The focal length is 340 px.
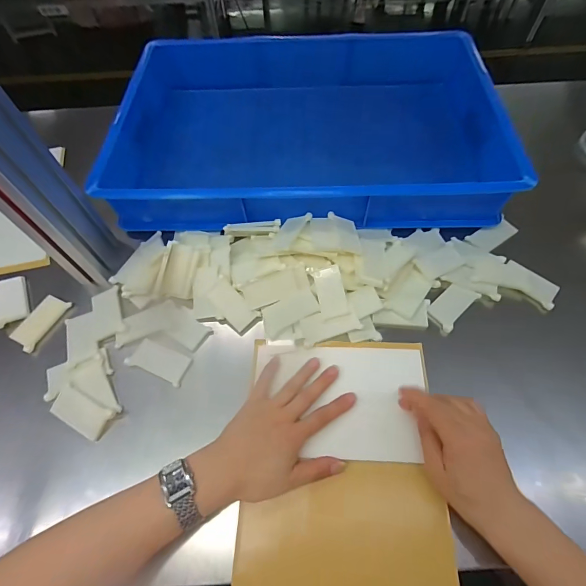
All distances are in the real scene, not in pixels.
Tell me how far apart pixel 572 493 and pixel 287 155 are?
1.329 m

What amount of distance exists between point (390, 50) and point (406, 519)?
0.741m

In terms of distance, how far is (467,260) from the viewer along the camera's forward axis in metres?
0.474

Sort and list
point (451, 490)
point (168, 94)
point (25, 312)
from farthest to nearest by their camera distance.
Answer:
1. point (168, 94)
2. point (25, 312)
3. point (451, 490)

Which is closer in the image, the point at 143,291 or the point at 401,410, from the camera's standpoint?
the point at 401,410

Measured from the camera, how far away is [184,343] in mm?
433

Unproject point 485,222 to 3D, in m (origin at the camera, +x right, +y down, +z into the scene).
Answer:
(0.279, -0.102, 0.493)

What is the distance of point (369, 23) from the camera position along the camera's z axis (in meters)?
2.259

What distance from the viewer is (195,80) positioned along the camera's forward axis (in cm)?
66.3

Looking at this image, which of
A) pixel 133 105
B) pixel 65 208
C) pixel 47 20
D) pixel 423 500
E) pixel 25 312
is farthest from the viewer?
pixel 47 20

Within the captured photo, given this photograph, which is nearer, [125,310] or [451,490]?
[451,490]

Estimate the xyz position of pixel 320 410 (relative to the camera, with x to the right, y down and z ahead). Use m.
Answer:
(0.031, 0.130, 0.377)

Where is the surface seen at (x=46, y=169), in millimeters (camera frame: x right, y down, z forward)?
(-278, -140, 383)

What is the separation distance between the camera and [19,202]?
0.348 m

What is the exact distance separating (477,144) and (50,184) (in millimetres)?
611

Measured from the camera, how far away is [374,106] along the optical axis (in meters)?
0.646

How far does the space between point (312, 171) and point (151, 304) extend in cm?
35.6

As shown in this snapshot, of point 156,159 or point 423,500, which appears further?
point 156,159

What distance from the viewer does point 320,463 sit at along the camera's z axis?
351mm

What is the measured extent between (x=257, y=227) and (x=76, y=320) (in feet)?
0.888

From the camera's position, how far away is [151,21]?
2.027 metres

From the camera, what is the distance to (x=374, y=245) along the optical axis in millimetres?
470

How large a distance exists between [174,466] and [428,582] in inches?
10.11
